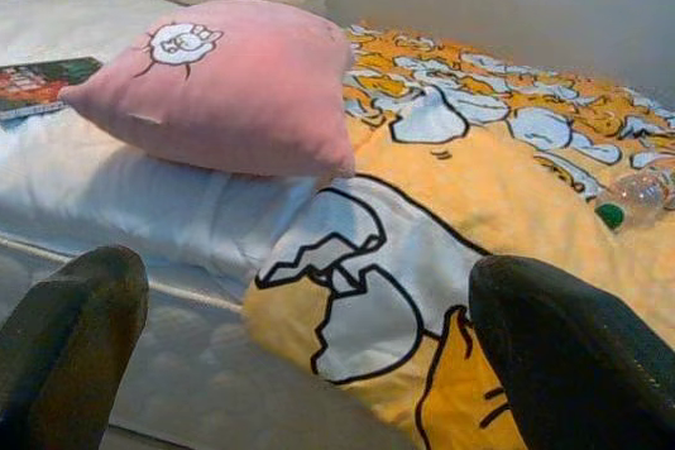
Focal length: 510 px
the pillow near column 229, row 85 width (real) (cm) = 25.5
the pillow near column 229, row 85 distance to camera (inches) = 17.4
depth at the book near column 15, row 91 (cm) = 61.6
